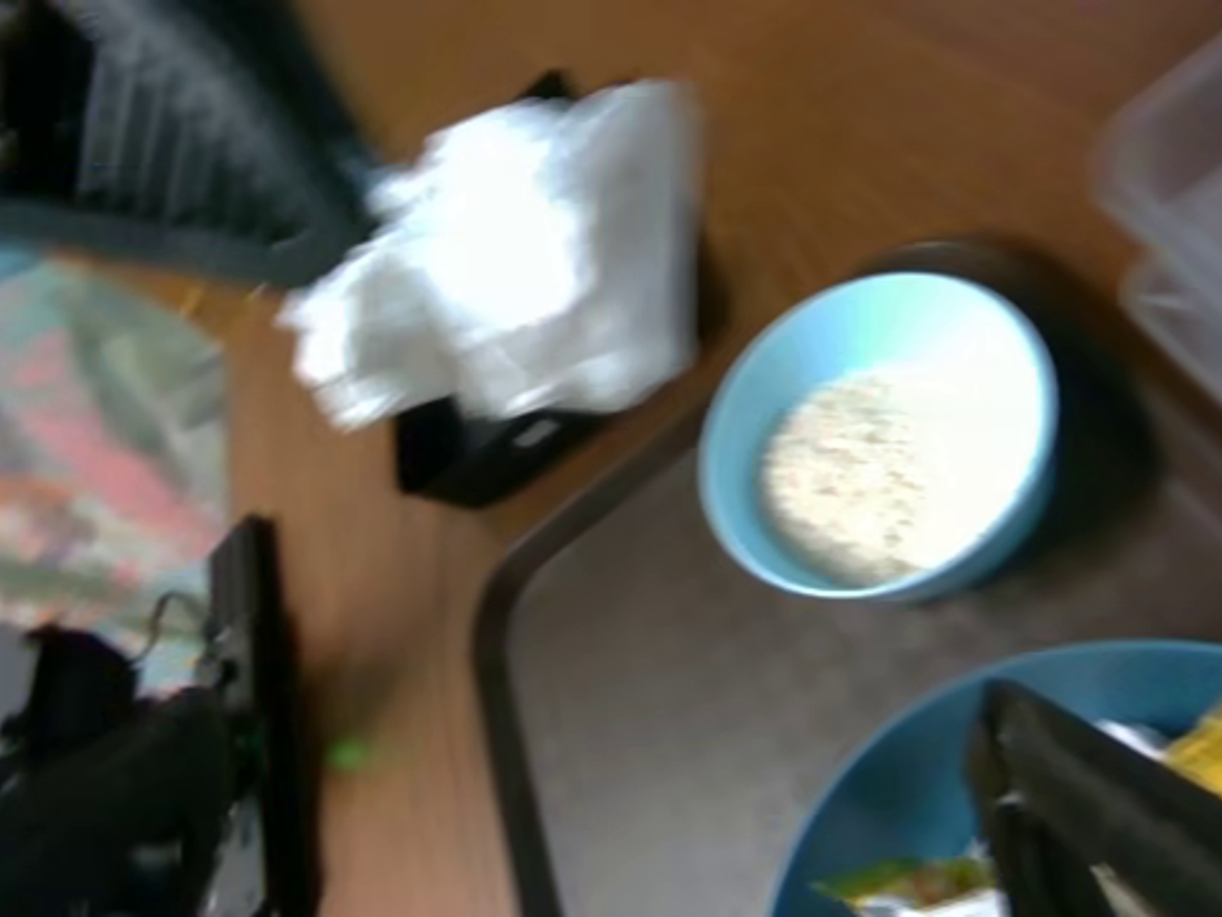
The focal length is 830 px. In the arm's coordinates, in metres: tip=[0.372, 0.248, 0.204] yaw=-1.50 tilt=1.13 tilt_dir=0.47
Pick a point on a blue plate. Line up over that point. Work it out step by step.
Blue plate: pixel (897, 806)
Where the gripper would land: (1059, 879)
Gap right in the image ~ -0.032 m
Gap up in the image ~ 0.019 m
Image right, in the arm's axes = (cos(yaw), sin(yaw)) = (cos(-1.50), sin(-1.50)) = (0.071, -0.997)
Image up, in the arm's axes = (-sin(yaw), cos(yaw)) = (0.997, 0.071)
Move = gap right * image right + gap up * image up = -0.032 * (0.071, -0.997) + 0.019 * (0.997, 0.071) = (0.017, 0.033) m
New position = tip + move = (0.372, 0.248) + (0.017, 0.033) = (0.389, 0.281) m
Length of the move = sqrt(0.017**2 + 0.033**2) = 0.037 m
Lined up already (within 0.02 m)? 0.037 >= 0.02, so no
